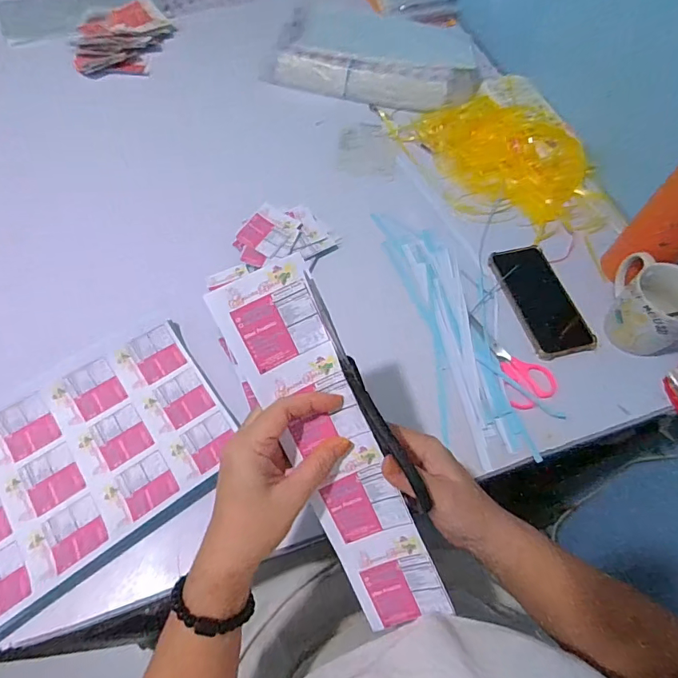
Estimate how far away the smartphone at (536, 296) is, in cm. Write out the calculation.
Edge pixels: (513, 249), (571, 354)
True span across the line of sight ≈ 15.5 cm
Span in the image = sqrt((571 - 513)^2 + (354 - 249)^2) = 120 px
Focal length ≈ 460 px
Depth = focal length * true span / span in the image = 460 * 15.5 / 120 = 59.4 cm
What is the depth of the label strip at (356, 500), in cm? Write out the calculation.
Edge pixels: (254, 271), (433, 613)
True span across the line of sight ≈ 28.6 cm
Span in the image = sqrt((433 - 254)^2 + (613 - 271)^2) = 386 px
Depth = focal length * true span / span in the image = 460 * 28.6 / 386 = 34.1 cm
